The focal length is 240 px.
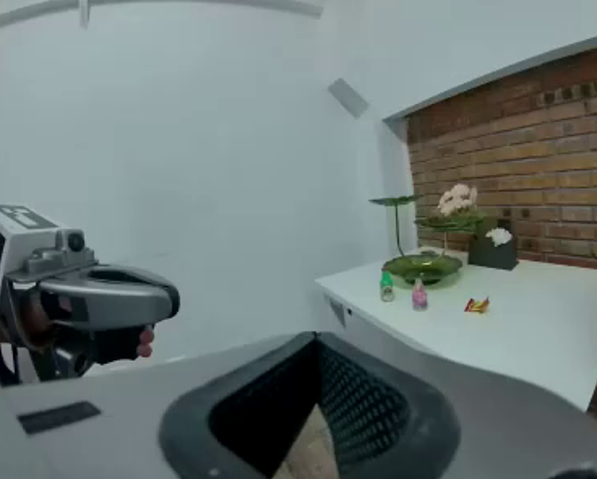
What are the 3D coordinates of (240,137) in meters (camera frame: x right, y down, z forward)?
(-0.264, -0.450, 1.032)

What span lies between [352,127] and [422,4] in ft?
2.268

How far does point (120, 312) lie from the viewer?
5.98 inches

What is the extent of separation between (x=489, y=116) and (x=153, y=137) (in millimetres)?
1388

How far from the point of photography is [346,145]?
121.1 cm

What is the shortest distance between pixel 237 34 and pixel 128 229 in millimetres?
1032

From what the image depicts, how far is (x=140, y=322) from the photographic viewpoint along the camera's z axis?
0.522ft

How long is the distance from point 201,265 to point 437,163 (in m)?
1.180

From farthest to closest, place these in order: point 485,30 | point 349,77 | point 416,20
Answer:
point 349,77
point 416,20
point 485,30

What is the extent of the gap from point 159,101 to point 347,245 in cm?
111.7

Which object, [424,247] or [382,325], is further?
[424,247]

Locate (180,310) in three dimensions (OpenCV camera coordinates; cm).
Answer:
(-50.7, 31.2, 101.6)

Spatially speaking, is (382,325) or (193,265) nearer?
(382,325)

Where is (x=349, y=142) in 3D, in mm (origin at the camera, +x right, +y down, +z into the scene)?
(267, -513, 1215)

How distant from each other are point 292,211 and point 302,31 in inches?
39.22

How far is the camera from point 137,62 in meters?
0.837

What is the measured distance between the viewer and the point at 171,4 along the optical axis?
32.94 inches

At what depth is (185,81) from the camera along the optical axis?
92.0cm

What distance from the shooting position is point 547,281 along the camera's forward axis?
0.482m

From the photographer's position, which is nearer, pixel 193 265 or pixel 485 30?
pixel 485 30

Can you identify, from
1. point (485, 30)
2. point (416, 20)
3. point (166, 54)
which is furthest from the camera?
point (166, 54)

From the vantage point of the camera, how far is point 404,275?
734 mm

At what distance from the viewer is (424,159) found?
3.646 feet
